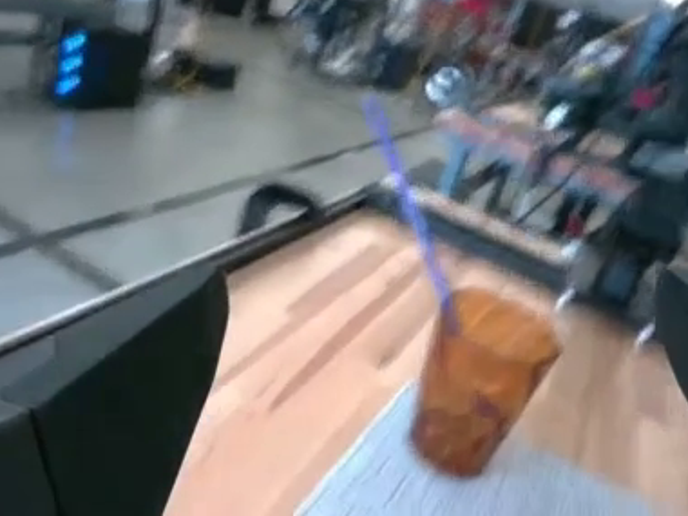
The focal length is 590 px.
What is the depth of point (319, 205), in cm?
76.4
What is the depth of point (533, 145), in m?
1.901
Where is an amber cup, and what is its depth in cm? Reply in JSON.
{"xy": [493, 353], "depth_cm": 38.7}
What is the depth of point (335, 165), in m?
3.989
